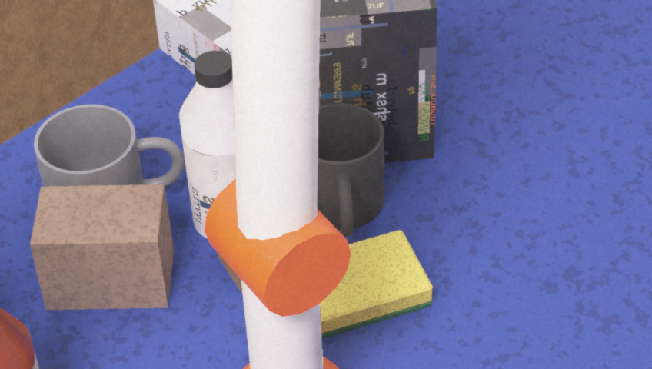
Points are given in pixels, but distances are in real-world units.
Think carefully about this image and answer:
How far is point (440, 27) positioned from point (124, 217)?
42.2 cm

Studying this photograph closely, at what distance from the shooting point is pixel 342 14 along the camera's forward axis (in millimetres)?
1265

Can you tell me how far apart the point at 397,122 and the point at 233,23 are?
0.454 meters

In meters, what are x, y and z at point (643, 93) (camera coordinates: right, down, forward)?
(0.287, -0.083, 1.438)

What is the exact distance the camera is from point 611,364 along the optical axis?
1220 millimetres

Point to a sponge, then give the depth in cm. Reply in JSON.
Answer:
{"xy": [376, 285], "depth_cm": 125.3}

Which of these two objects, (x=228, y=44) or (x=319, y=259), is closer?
(x=319, y=259)

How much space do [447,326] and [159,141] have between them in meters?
0.283

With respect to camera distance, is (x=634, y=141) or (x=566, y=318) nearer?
(x=566, y=318)

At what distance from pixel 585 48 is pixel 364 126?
27.2 cm

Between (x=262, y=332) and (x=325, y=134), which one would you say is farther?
(x=325, y=134)

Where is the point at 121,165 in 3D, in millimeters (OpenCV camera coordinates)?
(-165, -15, 1286)

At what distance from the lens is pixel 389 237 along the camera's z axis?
4.229ft

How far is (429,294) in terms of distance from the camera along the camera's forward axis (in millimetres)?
1254

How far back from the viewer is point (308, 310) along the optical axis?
107.3 centimetres

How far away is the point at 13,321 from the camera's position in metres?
1.091

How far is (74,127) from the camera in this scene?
52.78 inches

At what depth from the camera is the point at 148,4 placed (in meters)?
1.947
